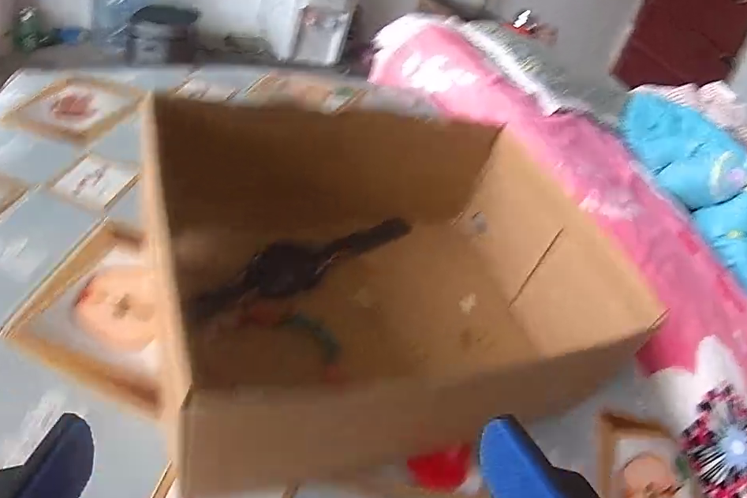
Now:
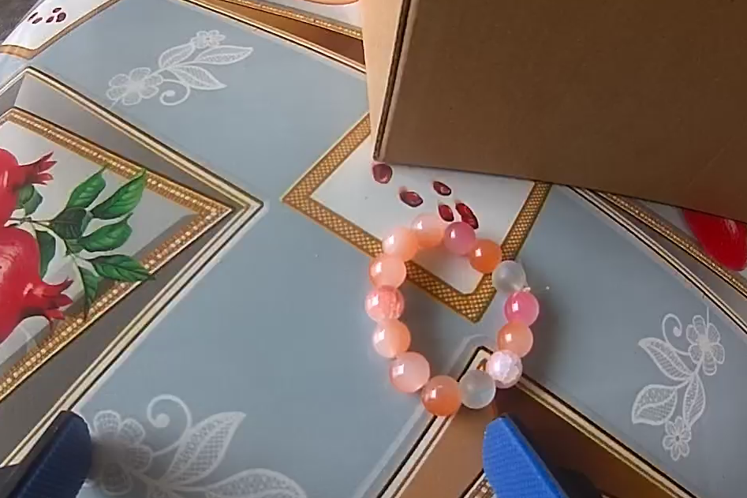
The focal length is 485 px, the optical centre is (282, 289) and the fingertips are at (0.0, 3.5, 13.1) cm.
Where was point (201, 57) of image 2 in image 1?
[51, 421]
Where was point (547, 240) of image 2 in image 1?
out of view
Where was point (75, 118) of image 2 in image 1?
out of view
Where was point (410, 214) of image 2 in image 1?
out of view
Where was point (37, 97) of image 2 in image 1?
out of view
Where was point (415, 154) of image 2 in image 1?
out of view
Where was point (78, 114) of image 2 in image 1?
out of view
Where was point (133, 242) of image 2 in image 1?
out of view
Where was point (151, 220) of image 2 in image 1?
out of view
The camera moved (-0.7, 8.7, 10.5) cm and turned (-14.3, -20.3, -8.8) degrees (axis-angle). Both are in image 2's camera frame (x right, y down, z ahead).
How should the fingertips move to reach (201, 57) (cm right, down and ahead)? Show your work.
Match in image 1: (51, 421)
Lens distortion: too large to triangulate
Depth ≈ 17.6 cm
Right of the camera ≈ -3.2 cm
Down from the camera ≈ -9.3 cm
From the fingertips = (right, down, depth) - fingertips = (-3.2, -9.3, 17.6) - (0.0, 3.5, 13.1) = (-3.2, -12.8, 4.5) cm
Is that point where the fingertips would close? no
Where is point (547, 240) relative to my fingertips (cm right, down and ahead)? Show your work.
Match in image 1: out of view, so can't triangulate
Depth ≈ 13.8 cm
Right of the camera ≈ 8.5 cm
Down from the camera ≈ -1.6 cm
From the fingertips = (right, down, depth) - fingertips = (8.5, -1.6, 13.8) - (0.0, 3.5, 13.1) = (8.5, -5.1, 0.7) cm
Is that point where the fingertips would close? no
